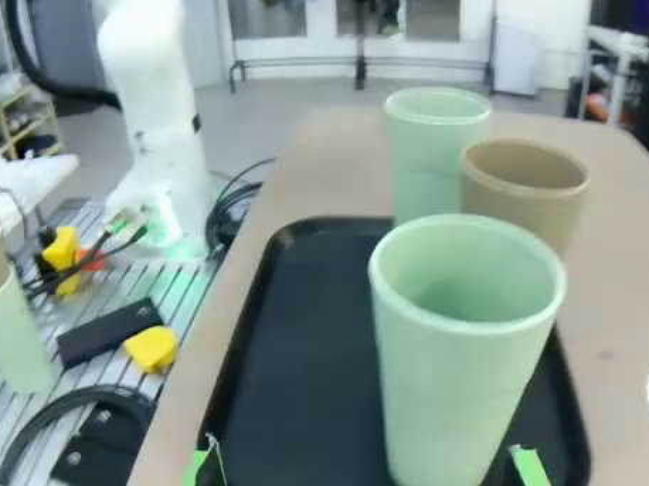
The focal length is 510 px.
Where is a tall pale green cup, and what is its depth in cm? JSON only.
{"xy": [468, 288], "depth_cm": 26.8}
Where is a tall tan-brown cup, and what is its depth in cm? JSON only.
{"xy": [502, 193], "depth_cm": 28.6}
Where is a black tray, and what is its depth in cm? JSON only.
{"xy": [294, 411], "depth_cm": 35.9}
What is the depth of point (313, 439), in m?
0.341
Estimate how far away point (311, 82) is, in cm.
375.6
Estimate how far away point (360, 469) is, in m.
0.323
